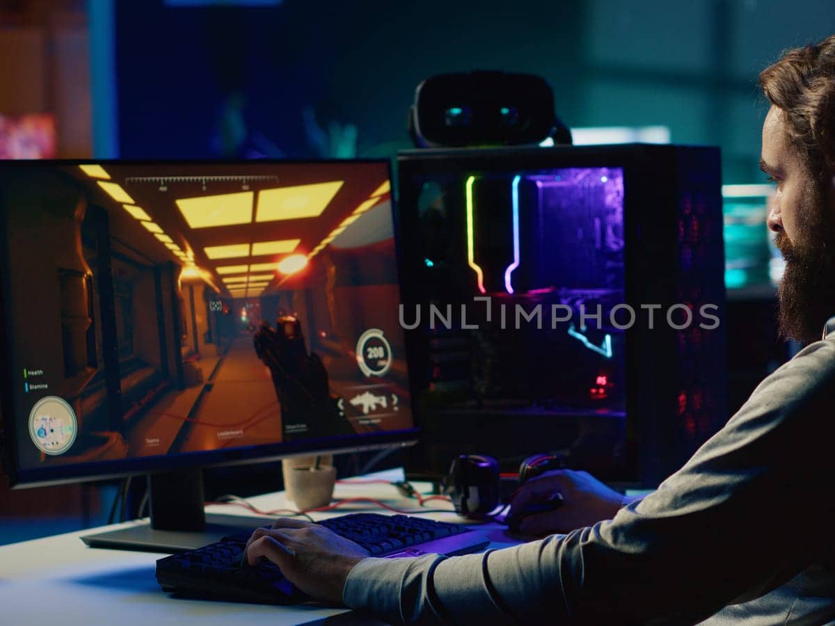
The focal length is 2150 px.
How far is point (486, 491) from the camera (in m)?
2.63
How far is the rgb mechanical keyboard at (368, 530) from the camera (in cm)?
228.5
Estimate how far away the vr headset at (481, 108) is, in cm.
291.2
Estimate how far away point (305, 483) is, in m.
2.68
